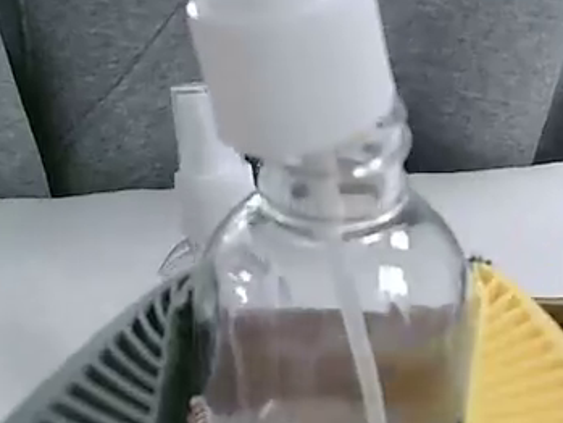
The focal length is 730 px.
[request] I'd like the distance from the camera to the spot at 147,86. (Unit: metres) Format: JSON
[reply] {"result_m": 0.455}
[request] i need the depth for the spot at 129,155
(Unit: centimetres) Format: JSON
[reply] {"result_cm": 47.7}
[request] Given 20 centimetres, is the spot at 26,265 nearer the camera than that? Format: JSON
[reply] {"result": false}
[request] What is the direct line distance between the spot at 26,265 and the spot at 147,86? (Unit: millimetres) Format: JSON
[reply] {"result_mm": 130}
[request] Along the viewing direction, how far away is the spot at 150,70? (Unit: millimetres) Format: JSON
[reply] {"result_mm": 451}
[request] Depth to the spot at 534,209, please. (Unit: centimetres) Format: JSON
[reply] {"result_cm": 46.1}
